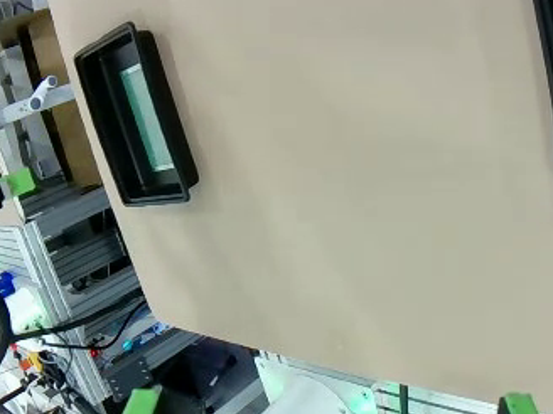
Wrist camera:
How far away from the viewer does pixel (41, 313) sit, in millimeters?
1693 millimeters.

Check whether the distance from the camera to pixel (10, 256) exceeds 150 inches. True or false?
False.

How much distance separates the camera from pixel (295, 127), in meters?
0.502 meters.

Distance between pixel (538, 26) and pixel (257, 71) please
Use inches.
10.4 inches.

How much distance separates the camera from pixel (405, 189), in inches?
17.6 inches.

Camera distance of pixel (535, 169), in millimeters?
365 millimeters.

